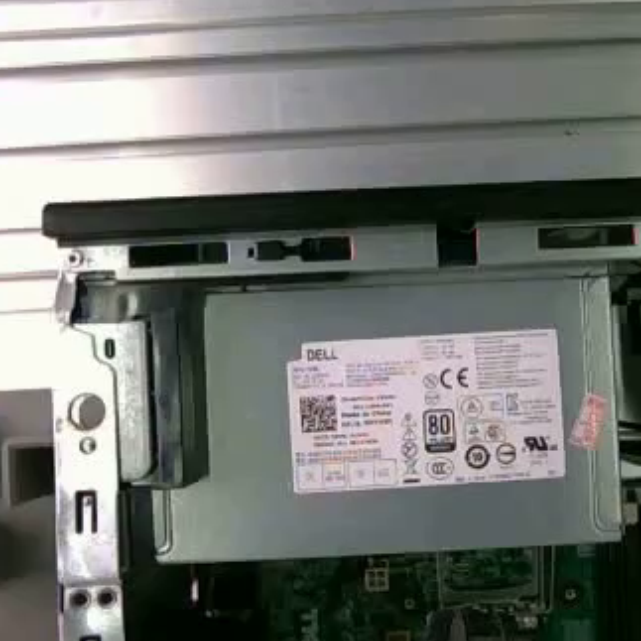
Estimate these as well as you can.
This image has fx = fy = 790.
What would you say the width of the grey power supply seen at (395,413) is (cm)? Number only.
7.7

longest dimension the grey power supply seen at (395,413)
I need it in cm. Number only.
11.4

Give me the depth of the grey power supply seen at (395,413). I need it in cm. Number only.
22.2

